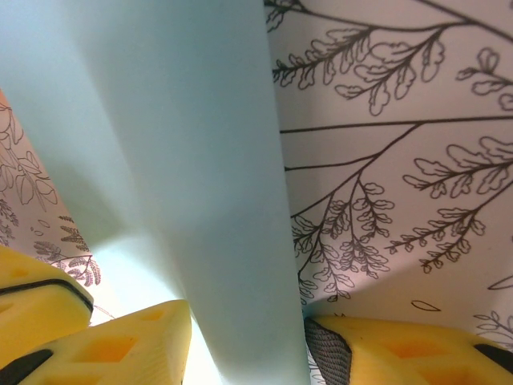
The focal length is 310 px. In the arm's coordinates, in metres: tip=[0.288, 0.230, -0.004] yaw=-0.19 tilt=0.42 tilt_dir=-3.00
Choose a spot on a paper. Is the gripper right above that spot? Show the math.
Paper: pixel (185, 160)
Going straight down, the gripper lands at: (262, 311)
Error right in the image ≈ -0.015 m
Error up in the image ≈ 0.050 m
Image right, in the arm's axes = (cos(yaw), sin(yaw)) = (cos(-0.19), sin(-0.19)) = (0.982, -0.189)
Image up, in the arm's axes = (-sin(yaw), cos(yaw)) = (0.189, 0.982)
Move = error right * image right + error up * image up = -0.015 * (0.982, -0.189) + 0.050 * (0.189, 0.982) = (-0.005, 0.052) m
New position = tip + move = (0.288, 0.230) + (-0.005, 0.052) = (0.283, 0.282) m
Length of the move = sqrt((-0.005)^2 + 0.052^2) = 0.052 m
Lined up (within 0.02 m)? 0.052 >= 0.02, so no
